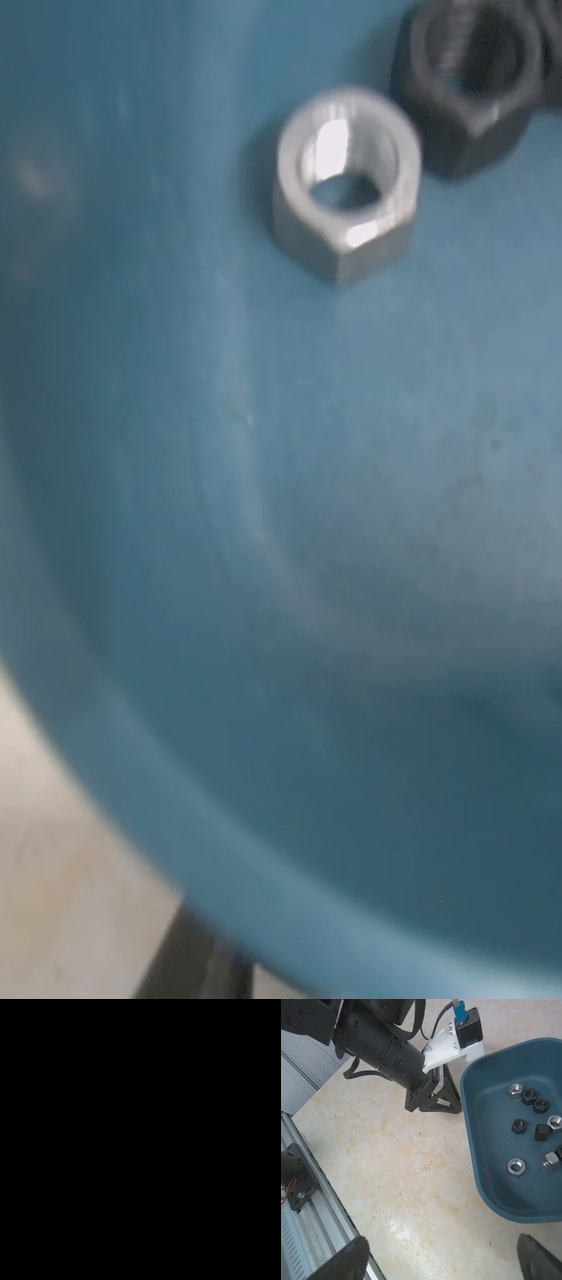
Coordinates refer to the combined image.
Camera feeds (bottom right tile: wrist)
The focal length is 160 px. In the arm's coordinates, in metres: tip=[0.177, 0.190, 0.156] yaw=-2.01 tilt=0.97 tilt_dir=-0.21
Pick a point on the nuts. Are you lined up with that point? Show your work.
Nuts: pixel (541, 1131)
Going straight down, the gripper lands at: (477, 1237)
Error right in the image ~ 0.106 m
Error up in the image ~ 0.126 m
Image right, in the arm's axes = (cos(yaw), sin(yaw)) = (cos(-2.01), sin(-2.01)) = (-0.425, -0.905)
Image up, in the arm's axes = (-sin(yaw), cos(yaw)) = (0.905, -0.425)
Move = error right * image right + error up * image up = 0.106 * (-0.425, -0.905) + 0.126 * (0.905, -0.425) = (0.069, -0.149) m
Target = tip + move = (0.177, 0.190) + (0.069, -0.149) = (0.246, 0.041) m
Length of the move = sqrt(0.069**2 + (-0.149)**2) = 0.164 m
Lined up (within 0.02 m)? 0.164 >= 0.02, so no
